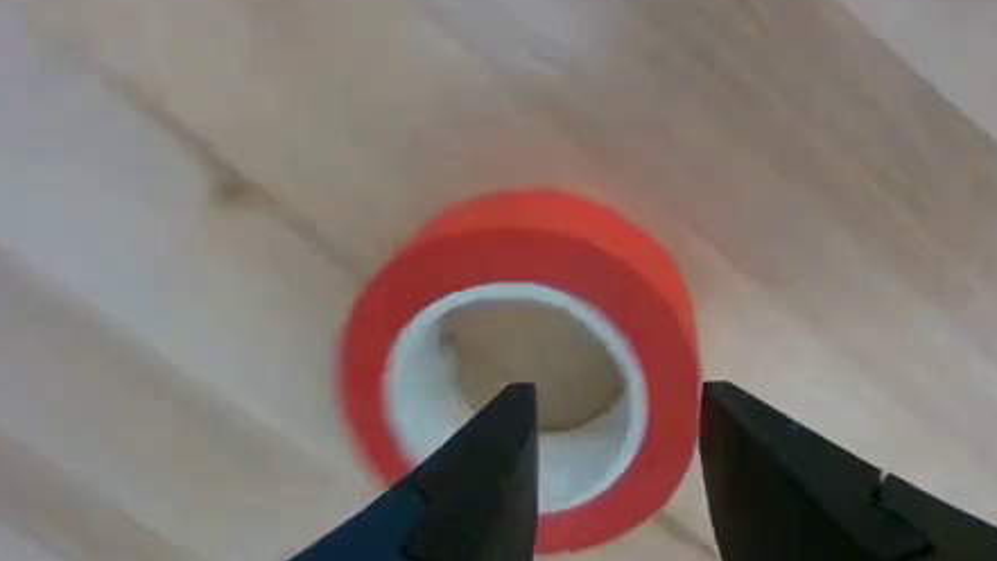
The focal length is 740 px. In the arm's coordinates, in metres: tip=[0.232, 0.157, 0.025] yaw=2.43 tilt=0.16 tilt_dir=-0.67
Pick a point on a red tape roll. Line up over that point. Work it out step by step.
Red tape roll: pixel (518, 365)
Going straight down, the gripper lands at: (643, 387)
Error right in the image ≈ -0.026 m
Error up in the image ≈ -0.009 m (measured in the arm's xy plane; from this camera angle, the point appears above the landing spot)
Image right, in the arm's axes = (cos(yaw), sin(yaw)) = (cos(2.43), sin(2.43)) = (-0.757, 0.653)
Image up, in the arm's axes = (-sin(yaw), cos(yaw)) = (-0.653, -0.757)
Move = error right × image right + error up × image up = -0.026 × (-0.757, 0.653) + (-0.009) × (-0.653, -0.757) = (0.026, -0.010) m
New position = tip + move = (0.232, 0.157) + (0.026, -0.010) = (0.258, 0.147) m
Distance to move = √(0.026² + (-0.010)²) = 0.028 m
Lined up already (within 0.02 m)? 0.028 ≥ 0.02, so no
